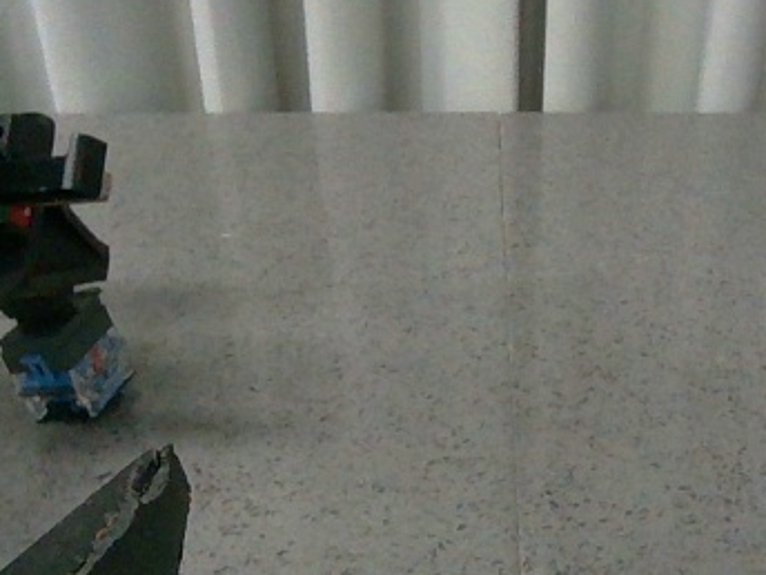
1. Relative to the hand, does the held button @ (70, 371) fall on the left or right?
Left.
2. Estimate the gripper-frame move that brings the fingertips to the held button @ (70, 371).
Left by 146 mm; down by 124 mm; forward by 185 mm.
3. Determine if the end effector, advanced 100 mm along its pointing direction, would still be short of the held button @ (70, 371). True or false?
True.
